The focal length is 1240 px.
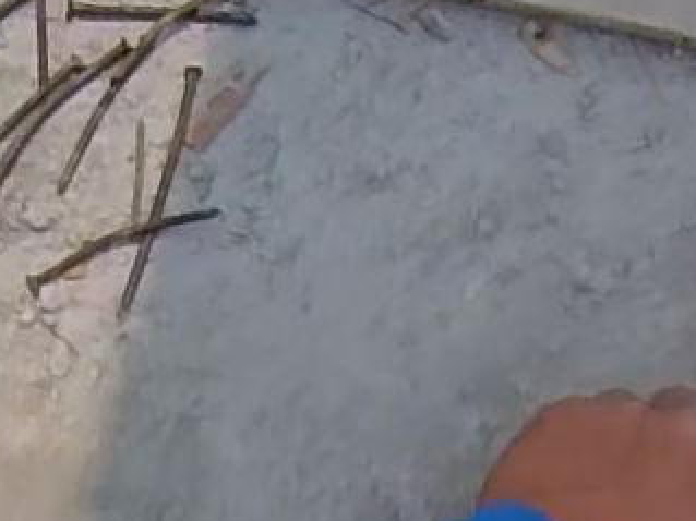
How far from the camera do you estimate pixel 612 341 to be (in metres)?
0.500

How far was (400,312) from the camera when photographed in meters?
0.490

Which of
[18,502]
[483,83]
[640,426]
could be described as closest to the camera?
[640,426]

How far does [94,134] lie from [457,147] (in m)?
0.145

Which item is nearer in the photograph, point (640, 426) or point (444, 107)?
point (640, 426)

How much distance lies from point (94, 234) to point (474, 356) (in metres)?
0.156

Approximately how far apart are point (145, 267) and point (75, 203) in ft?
0.121

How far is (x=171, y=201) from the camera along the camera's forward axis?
1.577 ft

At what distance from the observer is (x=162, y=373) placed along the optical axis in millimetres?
472

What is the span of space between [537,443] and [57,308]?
189 millimetres

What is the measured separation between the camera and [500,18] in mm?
509

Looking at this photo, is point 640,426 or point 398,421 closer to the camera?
point 640,426

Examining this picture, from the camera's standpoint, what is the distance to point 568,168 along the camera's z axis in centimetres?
50.7

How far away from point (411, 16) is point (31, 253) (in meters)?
0.180

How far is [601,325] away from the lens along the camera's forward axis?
0.500 meters

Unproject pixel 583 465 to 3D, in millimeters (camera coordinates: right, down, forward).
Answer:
(72, 63, 388)

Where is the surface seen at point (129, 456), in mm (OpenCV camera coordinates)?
(-83, 75, 468)

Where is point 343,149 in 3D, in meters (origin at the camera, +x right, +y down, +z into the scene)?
(-0.002, -0.045, 0.495)

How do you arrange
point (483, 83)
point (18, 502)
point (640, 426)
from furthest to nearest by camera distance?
1. point (483, 83)
2. point (18, 502)
3. point (640, 426)

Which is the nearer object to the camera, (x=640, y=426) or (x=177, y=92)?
(x=640, y=426)

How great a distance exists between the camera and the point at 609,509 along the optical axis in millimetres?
366

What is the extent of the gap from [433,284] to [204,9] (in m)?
0.143

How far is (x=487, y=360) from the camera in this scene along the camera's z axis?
49.3 centimetres
